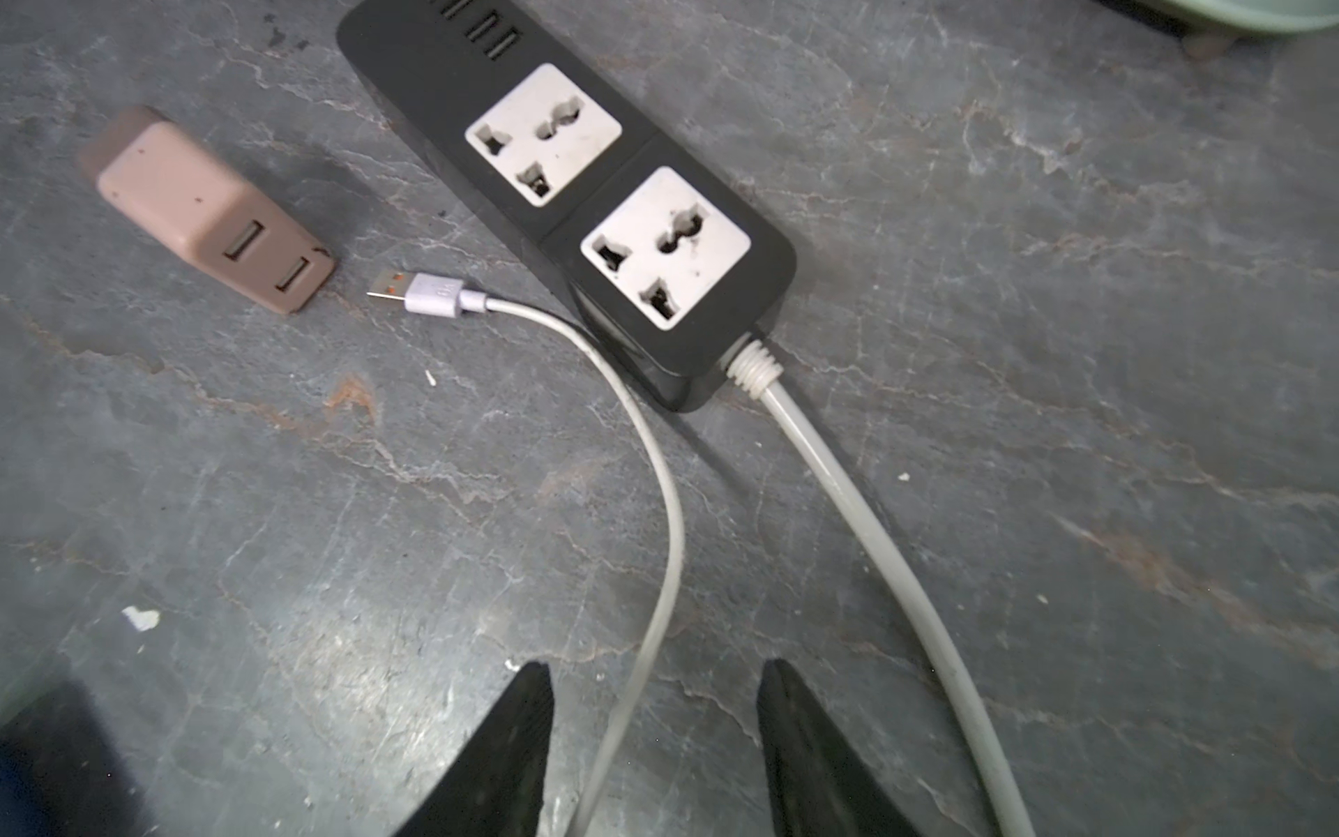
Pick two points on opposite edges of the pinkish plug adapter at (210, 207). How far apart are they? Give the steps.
Real span ≈ 2.6 cm
Edge pixels: (175, 254), (238, 173)
Apparent span = √((238 - 175)² + (254 - 173)²) = 103 px
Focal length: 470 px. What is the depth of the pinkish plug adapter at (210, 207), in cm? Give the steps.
Distance = focal length · real span / apparent span = 470 · 2.6 / 103 = 11.9 cm
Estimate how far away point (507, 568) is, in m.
0.138
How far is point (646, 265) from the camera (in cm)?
12.4
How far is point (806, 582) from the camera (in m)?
0.134
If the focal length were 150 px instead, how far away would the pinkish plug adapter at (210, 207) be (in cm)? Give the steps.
Distance = focal length · real span / apparent span = 150 · 2.6 / 103 = 3.8 cm
